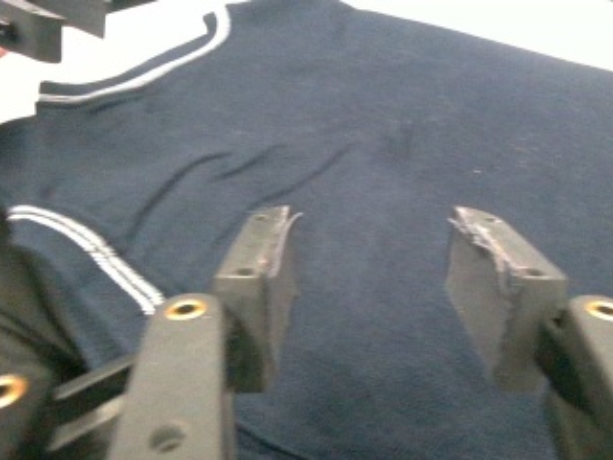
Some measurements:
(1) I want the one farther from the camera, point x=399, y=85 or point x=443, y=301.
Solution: Point x=399, y=85
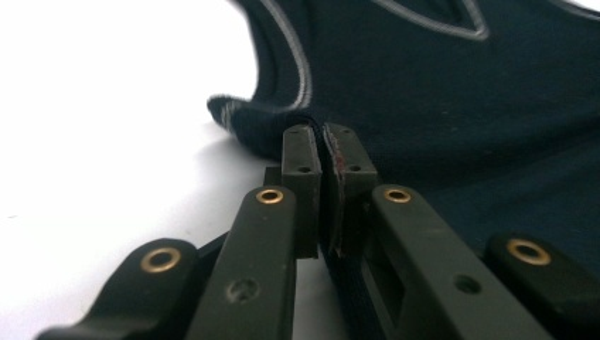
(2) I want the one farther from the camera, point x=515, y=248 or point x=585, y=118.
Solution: Point x=585, y=118
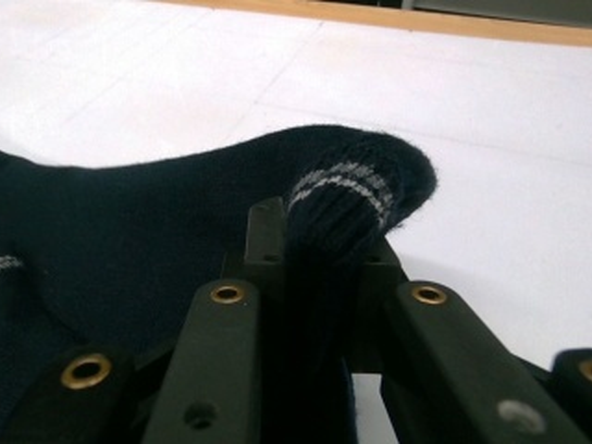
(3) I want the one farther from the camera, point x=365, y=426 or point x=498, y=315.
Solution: Point x=498, y=315
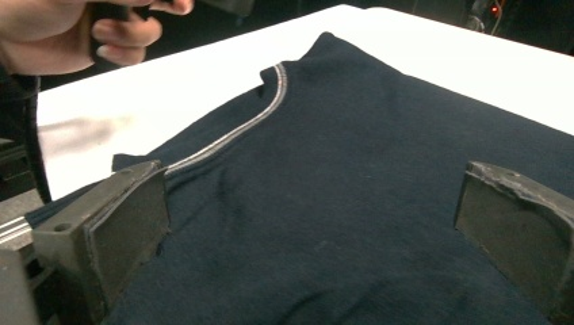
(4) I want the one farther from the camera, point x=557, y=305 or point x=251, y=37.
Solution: Point x=251, y=37
